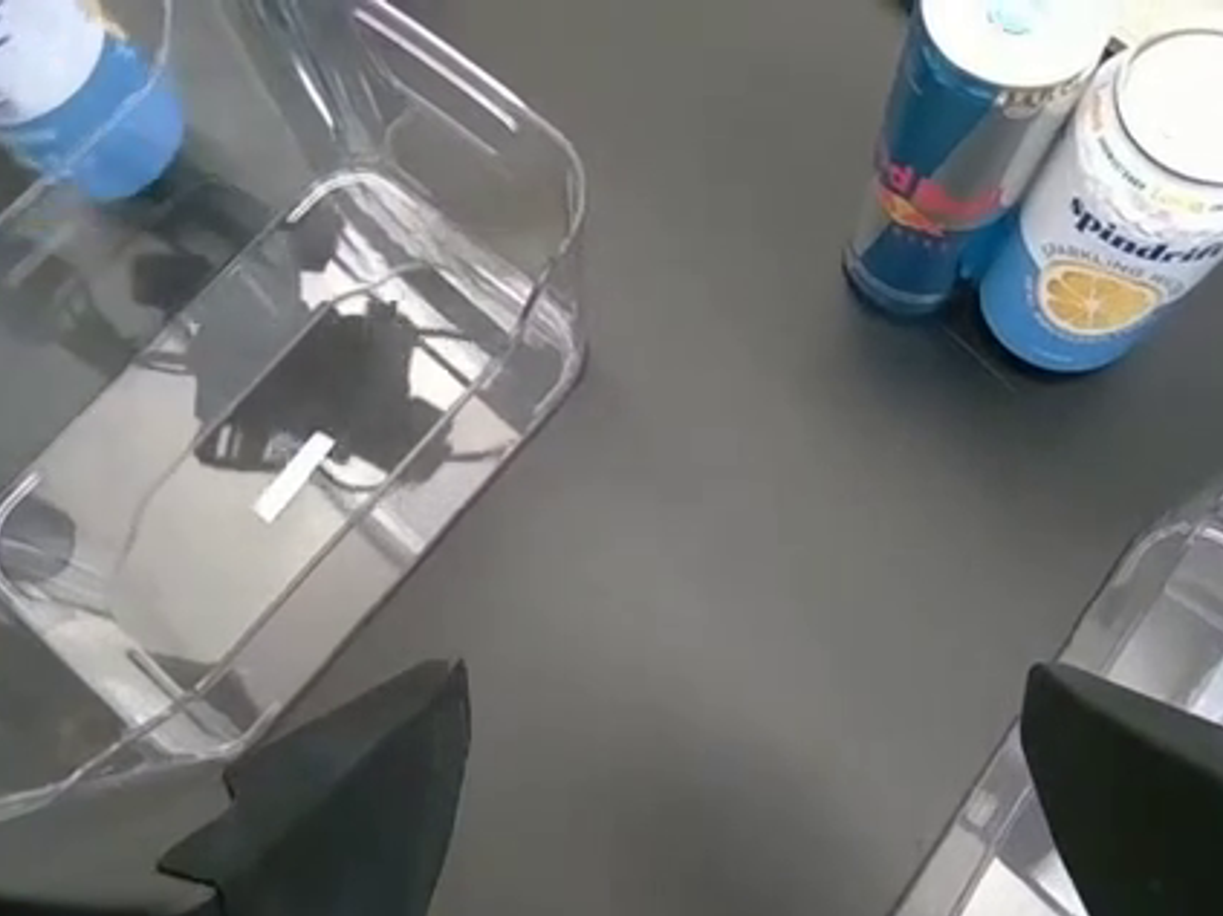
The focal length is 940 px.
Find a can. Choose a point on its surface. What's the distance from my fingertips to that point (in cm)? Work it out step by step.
Where the fingertips would meet: pixel (751, 686), depth ≈ 10.9 cm
Can: pixel (998, 56), depth ≈ 25.2 cm
Ahead = object depth - fingertip depth = 25.2 - 10.9 = 14.3 cm
Right of the fingertips ≈ 8.1 cm
Down from the fingertips ≈ -14.5 cm
Distance = √(ahead² + right² + down²) = √(14.3² + 8.1² + (-14.5)²) = 21.9 cm
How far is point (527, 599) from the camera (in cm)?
35.8
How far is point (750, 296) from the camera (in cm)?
38.7
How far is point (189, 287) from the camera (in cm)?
39.0
